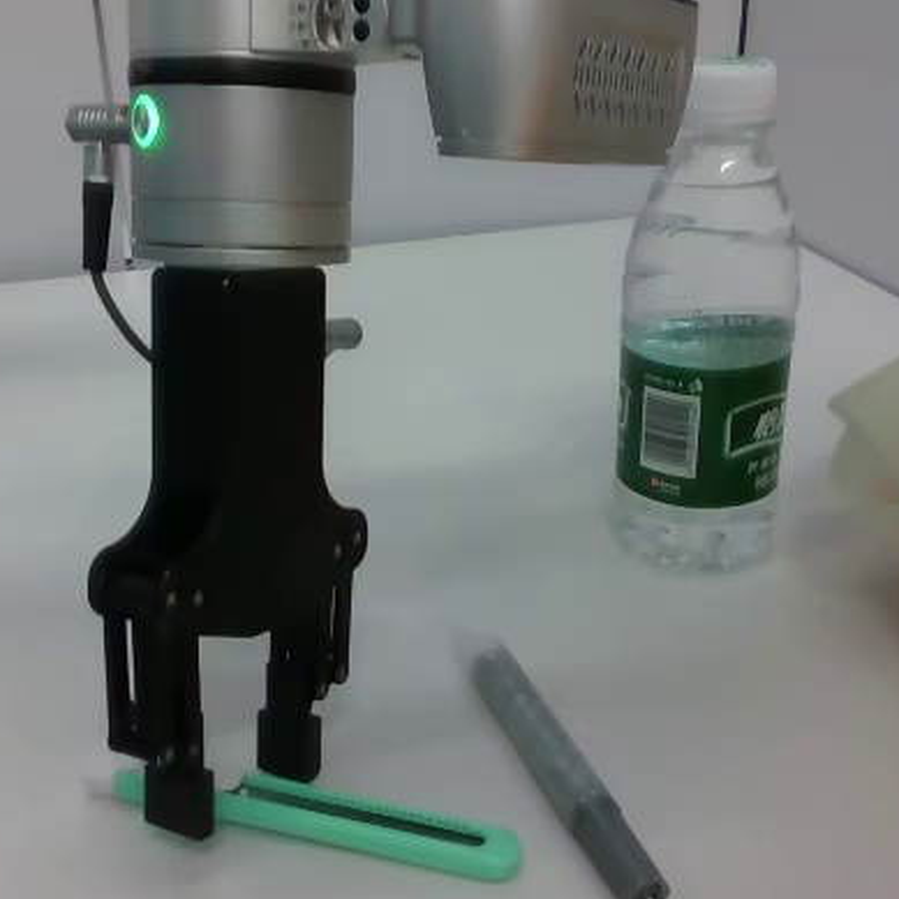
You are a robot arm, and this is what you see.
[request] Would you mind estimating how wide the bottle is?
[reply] 0.059 m
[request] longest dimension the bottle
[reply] 0.181 m
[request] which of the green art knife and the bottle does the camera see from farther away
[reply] the bottle
